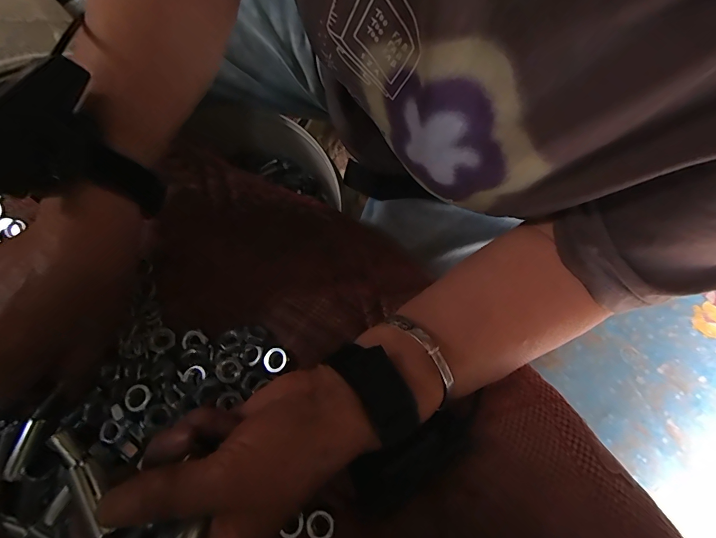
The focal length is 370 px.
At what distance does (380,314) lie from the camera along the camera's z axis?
0.274 metres

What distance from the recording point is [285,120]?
468 mm

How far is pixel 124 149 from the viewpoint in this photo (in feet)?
0.693

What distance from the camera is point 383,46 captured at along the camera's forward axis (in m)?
0.223

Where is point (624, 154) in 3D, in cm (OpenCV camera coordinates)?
(13.2, -5.7, 18.4)

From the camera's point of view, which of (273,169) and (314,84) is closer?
(314,84)

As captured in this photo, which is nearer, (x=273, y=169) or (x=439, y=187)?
(x=439, y=187)

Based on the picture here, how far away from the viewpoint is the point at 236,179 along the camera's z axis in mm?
337

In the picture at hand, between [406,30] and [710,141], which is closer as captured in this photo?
[710,141]

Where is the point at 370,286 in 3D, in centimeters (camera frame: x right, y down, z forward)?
(1.0, 1.4, 28.8)

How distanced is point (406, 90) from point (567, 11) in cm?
9.5

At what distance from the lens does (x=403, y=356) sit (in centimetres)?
20.9

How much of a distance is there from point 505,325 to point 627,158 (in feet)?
0.348

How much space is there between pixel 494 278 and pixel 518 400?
79mm

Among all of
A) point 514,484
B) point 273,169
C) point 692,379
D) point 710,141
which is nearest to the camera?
point 710,141

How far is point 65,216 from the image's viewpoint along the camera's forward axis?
0.652 ft

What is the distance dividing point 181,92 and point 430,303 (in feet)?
0.706

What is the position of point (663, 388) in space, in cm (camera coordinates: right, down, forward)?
(58.8, 22.9, 71.5)

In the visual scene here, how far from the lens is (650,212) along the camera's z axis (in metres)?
0.194

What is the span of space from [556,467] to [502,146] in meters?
0.186

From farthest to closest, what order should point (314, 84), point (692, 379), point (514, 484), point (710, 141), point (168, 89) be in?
point (692, 379)
point (314, 84)
point (168, 89)
point (514, 484)
point (710, 141)

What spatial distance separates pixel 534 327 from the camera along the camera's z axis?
22.5cm

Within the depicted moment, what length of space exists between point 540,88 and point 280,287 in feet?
0.647
